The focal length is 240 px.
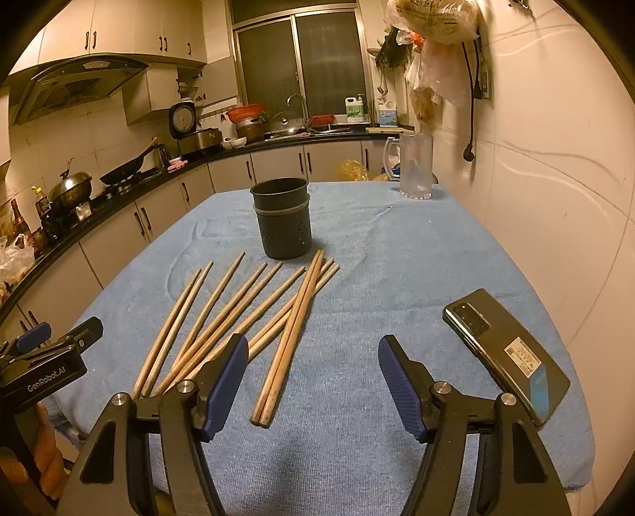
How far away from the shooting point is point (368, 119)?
66.05 inches

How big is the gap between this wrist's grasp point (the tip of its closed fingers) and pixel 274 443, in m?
0.096

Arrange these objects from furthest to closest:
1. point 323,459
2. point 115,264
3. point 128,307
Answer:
point 115,264 > point 128,307 > point 323,459

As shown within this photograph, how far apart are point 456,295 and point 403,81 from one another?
1635 mm

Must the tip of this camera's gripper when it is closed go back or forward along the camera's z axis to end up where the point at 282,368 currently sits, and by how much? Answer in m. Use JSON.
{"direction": "forward", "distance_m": 0.067}

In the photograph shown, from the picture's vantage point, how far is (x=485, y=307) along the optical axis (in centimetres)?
21.1

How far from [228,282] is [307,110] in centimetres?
201.3

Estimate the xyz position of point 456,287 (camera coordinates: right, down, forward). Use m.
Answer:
(0.175, 0.017, 0.260)

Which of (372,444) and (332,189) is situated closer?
(372,444)

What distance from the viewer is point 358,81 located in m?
1.559

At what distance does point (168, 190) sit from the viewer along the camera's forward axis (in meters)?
1.187

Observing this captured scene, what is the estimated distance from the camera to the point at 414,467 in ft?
0.388

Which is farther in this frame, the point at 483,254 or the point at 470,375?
the point at 483,254

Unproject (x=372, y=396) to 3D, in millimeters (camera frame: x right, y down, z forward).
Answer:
(48, 98, 174)

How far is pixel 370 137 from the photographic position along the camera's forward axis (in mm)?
1307

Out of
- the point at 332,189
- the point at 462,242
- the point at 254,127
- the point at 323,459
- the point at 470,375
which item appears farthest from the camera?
the point at 254,127

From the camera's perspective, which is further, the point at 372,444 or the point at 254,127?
the point at 254,127

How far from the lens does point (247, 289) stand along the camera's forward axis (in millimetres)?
303

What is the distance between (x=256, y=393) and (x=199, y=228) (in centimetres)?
42.6

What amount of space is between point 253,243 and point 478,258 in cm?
36.3

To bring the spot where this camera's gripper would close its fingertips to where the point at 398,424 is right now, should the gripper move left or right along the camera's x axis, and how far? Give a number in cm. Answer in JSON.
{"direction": "right", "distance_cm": 6.4}

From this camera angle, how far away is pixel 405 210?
0.458 m

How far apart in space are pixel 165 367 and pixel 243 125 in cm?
195.6

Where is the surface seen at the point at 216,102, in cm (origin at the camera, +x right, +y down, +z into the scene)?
(-86.4, -155.5, 168.1)

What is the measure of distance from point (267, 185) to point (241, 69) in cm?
216.4

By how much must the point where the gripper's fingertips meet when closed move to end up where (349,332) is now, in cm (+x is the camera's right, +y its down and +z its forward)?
(3.5, 2.0, 10.3)

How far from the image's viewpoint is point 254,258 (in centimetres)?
36.3
